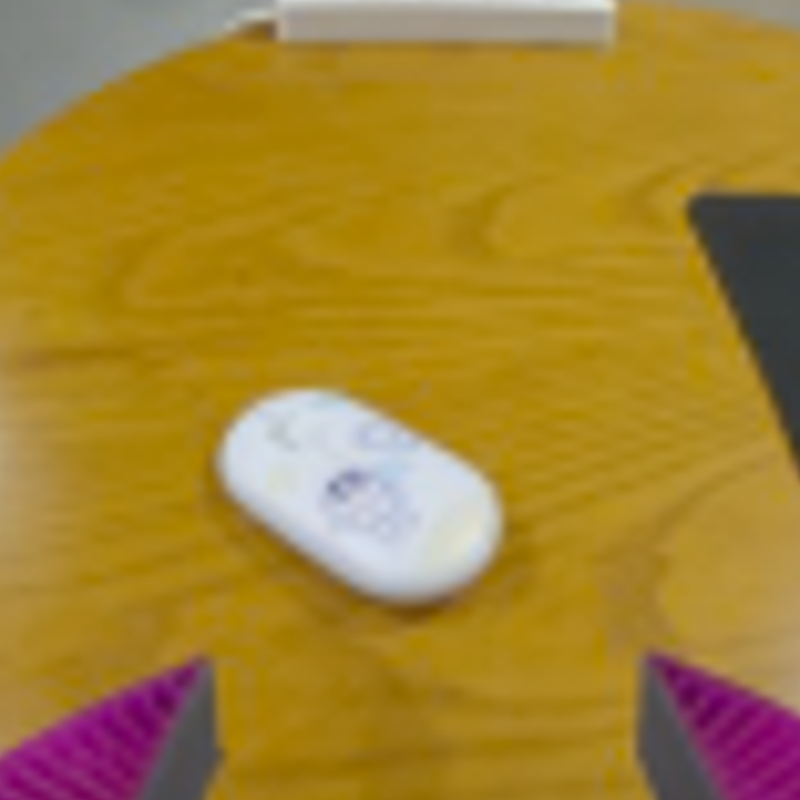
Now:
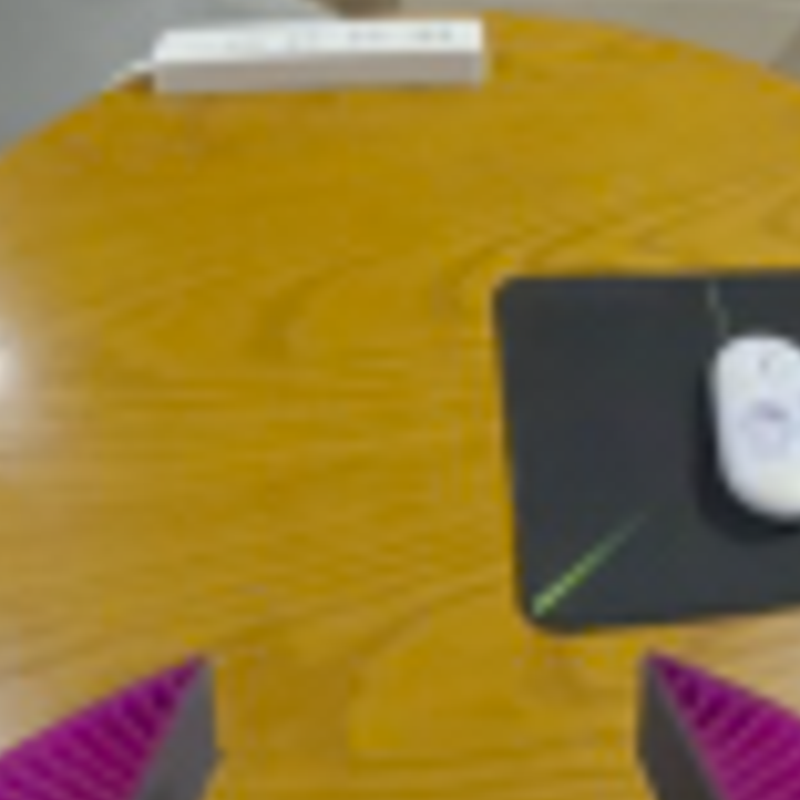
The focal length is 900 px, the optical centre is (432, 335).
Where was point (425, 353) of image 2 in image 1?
[630, 254]
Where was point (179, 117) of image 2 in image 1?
[307, 58]
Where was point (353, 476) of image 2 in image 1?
[589, 360]
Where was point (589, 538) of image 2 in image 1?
out of view
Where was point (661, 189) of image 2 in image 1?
out of view
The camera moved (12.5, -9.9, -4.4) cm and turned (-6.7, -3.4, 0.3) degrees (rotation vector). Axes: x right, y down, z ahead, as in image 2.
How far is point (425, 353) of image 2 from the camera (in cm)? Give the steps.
Same point in image 1: (630, 254)
Lens distortion: small
Without the rotation = (630, 254) rotated by (6.7, 3.4, -0.3) degrees = (690, 143)
Disparity in x = 690 - 425 = 265 px
Pixels from centre = 690 - 432 = 258 px
Depth = (focal length * move right - pixels from centre * move ahead) / disparity = (900 * 12.5 - 258 * (-4.4)) / 265 = (11250 - (-1135.2)) / 265 = 12385.2 / 265 = 46.7 cm
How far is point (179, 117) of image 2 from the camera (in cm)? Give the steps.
Same point in image 1: (307, 58)
Lens distortion: too large to triangulate
Depth by eye ~ 60.0 cm
